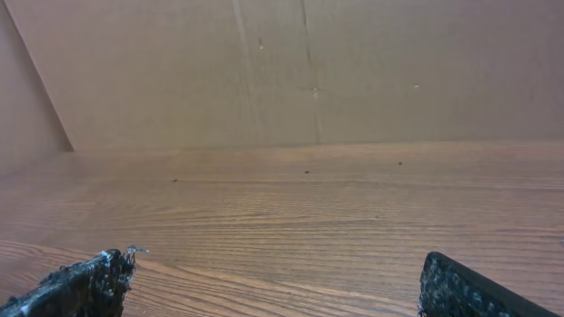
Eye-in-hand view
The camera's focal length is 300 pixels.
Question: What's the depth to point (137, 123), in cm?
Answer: 81.2 cm

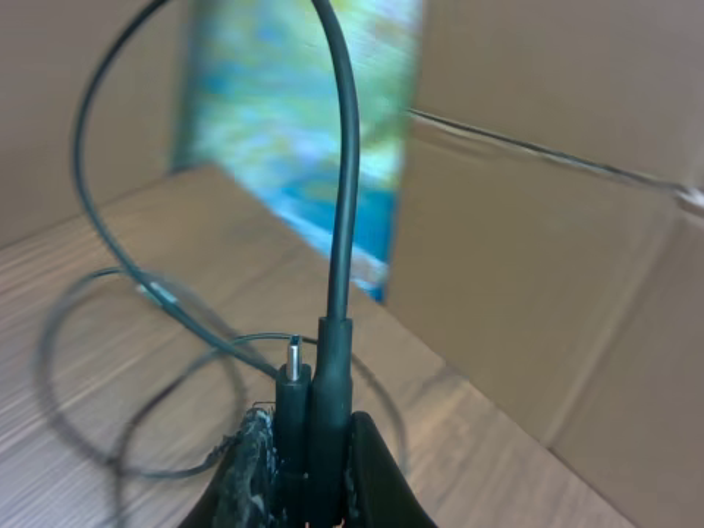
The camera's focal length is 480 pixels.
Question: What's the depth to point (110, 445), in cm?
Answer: 36.3 cm

